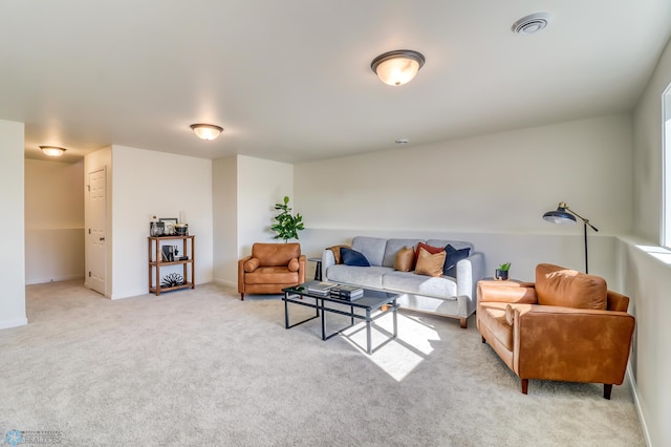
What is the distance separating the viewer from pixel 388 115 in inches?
144

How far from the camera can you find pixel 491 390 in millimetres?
2381

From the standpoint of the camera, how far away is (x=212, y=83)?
8.96ft

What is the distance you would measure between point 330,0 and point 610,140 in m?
3.81

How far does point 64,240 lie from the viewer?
21.9 feet

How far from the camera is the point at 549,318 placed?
7.38ft

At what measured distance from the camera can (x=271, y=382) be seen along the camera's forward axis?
2506mm

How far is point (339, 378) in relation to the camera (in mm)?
2572

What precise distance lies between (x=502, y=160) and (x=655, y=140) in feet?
6.24

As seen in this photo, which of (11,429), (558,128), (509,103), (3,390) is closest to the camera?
(11,429)

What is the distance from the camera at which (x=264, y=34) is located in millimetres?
2012

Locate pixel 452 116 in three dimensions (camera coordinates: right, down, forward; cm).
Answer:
(133, -121, 370)

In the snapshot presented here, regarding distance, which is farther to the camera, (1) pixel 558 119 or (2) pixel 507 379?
(1) pixel 558 119

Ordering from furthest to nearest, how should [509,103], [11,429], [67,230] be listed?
[67,230] > [509,103] > [11,429]

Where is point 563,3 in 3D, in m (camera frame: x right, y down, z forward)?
(1.22, -1.17, 1.74)

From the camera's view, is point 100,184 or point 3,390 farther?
point 100,184

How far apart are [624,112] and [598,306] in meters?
2.62

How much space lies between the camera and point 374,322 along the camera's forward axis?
386 cm

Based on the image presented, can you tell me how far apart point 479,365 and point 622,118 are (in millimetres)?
3274

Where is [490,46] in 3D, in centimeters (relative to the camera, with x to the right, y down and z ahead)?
(103, -118, 216)

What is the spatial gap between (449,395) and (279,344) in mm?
1636

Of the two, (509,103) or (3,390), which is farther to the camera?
(509,103)

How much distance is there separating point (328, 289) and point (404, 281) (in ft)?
3.78
